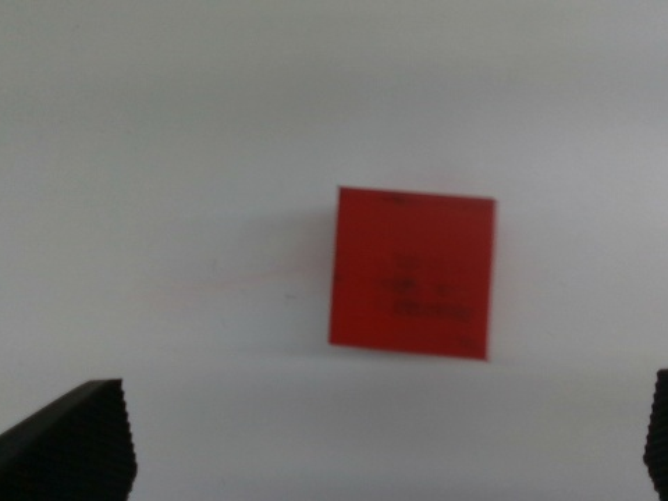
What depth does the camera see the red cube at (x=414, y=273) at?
20 centimetres.
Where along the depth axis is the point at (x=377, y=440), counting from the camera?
25 centimetres.
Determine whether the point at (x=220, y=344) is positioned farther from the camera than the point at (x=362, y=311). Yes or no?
Yes.
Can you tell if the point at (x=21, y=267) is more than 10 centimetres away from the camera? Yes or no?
Yes.
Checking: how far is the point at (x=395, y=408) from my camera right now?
25 centimetres.
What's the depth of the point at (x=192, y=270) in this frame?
26 centimetres.
